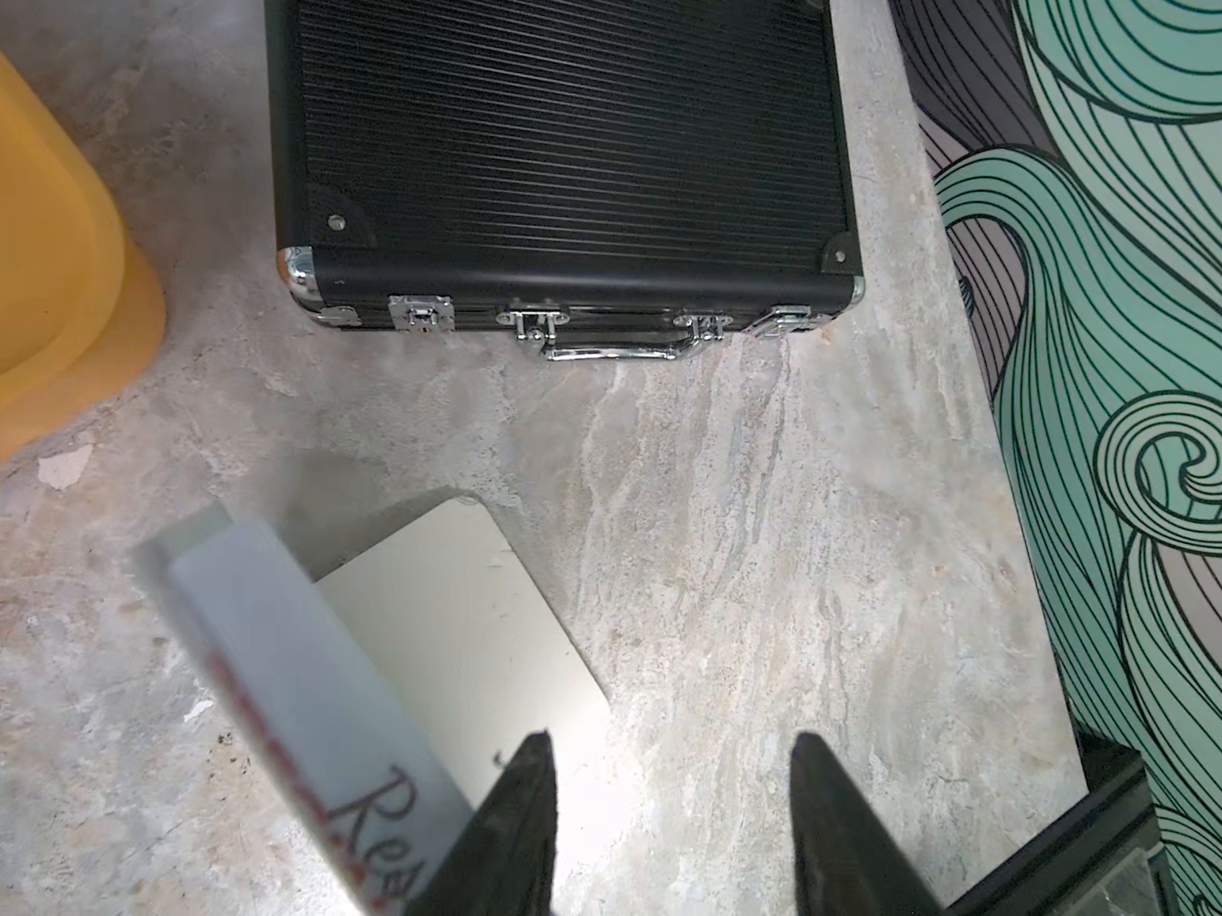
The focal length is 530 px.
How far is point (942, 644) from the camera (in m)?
0.39
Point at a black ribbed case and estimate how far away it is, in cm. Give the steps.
Location: (557, 135)
Opposite edges: (272, 150), (845, 150)
Apparent span = 845 − 272 = 573 px
True span ≈ 29.2 cm
Distance from the camera = focal length × true span ÷ apparent span = 530 × 29.2 ÷ 573 = 27.0 cm
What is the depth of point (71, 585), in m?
0.23
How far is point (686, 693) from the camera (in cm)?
32.0
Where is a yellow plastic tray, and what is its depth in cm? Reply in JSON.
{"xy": [39, 284], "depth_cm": 23.1}
